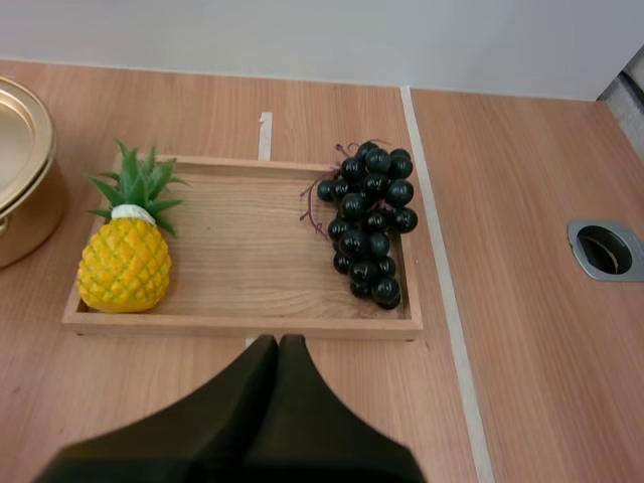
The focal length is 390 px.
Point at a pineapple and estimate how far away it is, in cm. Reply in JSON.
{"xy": [124, 269], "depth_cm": 25.1}
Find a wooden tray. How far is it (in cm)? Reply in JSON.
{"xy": [254, 272], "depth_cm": 32.2}
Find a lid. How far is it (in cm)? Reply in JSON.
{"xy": [25, 121], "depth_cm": 30.2}
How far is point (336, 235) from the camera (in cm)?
30.2
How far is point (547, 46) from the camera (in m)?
0.435
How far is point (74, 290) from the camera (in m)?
0.283
